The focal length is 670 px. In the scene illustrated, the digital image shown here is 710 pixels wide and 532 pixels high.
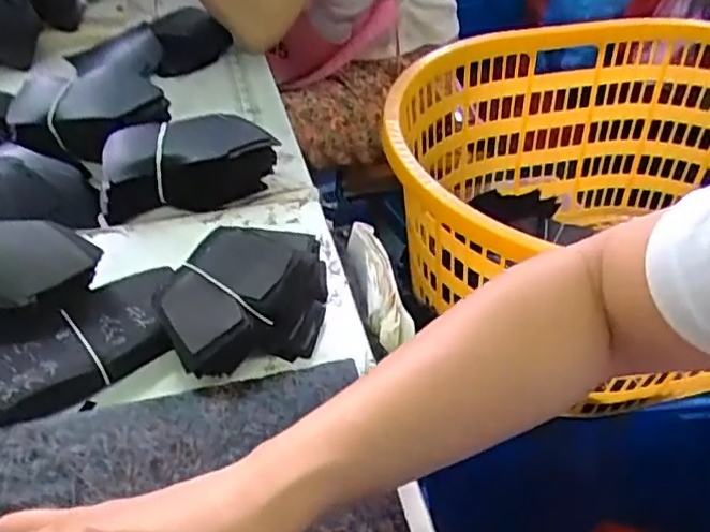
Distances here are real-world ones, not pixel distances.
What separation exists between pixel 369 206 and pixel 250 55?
2.408 feet

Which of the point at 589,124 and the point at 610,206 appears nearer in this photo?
the point at 589,124

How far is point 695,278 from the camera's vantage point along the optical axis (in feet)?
0.931

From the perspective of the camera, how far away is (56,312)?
1.506 ft

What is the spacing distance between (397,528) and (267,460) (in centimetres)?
10.1

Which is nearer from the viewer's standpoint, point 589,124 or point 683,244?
point 683,244

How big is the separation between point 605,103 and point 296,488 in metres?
0.864

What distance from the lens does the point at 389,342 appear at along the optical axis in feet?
1.509

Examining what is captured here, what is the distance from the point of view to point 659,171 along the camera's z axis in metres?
1.032

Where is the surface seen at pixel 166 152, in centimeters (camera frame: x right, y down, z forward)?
(-16.2, -9.7, 58.1)

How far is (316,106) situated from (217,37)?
0.591 ft

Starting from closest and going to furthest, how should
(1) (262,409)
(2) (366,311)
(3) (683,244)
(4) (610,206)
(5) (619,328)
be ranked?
1. (3) (683,244)
2. (5) (619,328)
3. (1) (262,409)
4. (2) (366,311)
5. (4) (610,206)

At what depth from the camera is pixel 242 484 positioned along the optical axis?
0.893 ft

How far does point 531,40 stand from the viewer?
2.855ft

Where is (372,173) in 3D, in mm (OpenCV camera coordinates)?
(29, -151, 1097)

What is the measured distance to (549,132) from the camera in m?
0.984

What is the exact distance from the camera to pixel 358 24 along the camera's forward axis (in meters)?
0.985

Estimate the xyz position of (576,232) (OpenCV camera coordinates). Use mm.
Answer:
(325, -50, 991)

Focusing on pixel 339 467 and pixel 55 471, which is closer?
pixel 339 467

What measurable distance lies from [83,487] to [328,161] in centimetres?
70.3

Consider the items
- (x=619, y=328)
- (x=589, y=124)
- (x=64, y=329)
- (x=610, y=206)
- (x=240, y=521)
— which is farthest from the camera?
(x=610, y=206)

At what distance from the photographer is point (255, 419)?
0.396 metres

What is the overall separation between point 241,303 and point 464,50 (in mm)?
542
